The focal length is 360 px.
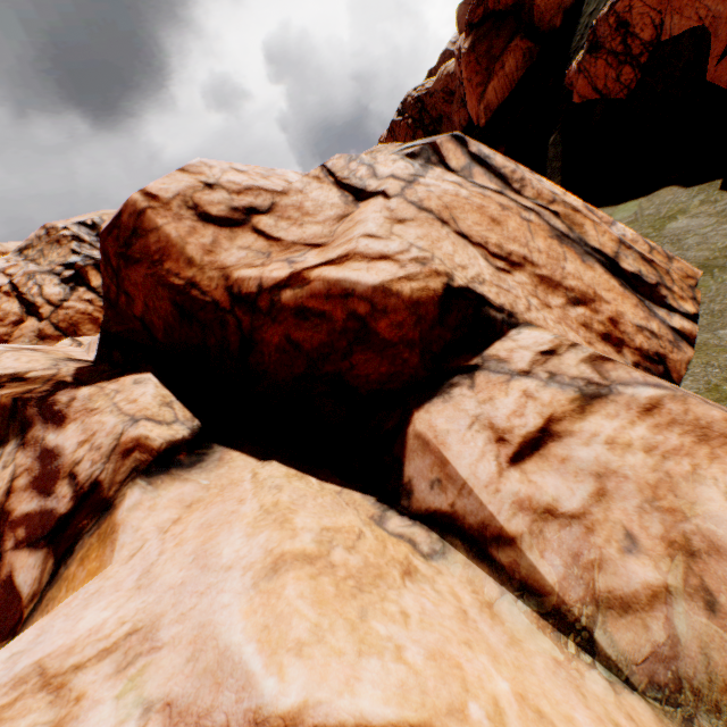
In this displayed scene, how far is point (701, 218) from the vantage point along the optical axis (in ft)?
38.4

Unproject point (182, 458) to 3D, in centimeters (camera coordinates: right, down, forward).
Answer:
(-246, 129, 494)

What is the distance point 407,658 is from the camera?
8.15 feet

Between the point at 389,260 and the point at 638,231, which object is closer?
the point at 389,260

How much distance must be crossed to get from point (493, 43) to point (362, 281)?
37959mm

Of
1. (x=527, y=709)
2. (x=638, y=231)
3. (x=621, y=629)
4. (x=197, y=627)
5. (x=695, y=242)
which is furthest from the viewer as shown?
(x=638, y=231)

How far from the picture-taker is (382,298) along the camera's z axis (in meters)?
5.18

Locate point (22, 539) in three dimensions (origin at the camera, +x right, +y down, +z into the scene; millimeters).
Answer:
(-3998, 2056, 4258)

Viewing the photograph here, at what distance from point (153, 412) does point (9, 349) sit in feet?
14.5

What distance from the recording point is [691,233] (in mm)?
11336

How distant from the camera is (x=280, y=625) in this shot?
98.8 inches

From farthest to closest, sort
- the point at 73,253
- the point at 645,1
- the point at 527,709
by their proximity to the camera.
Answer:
the point at 73,253
the point at 645,1
the point at 527,709

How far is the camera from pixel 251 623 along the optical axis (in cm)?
257

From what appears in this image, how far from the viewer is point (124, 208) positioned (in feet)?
20.1

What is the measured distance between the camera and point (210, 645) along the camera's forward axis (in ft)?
8.04

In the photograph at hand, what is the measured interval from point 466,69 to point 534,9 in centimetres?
673

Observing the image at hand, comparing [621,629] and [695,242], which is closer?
[621,629]

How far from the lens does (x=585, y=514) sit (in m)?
3.45

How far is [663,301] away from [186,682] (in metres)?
10.8

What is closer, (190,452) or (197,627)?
(197,627)

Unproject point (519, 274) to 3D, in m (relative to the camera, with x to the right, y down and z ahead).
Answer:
(2.97, -1.70, 6.91)

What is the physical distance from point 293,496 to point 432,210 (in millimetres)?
5479

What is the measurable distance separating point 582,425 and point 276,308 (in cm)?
433
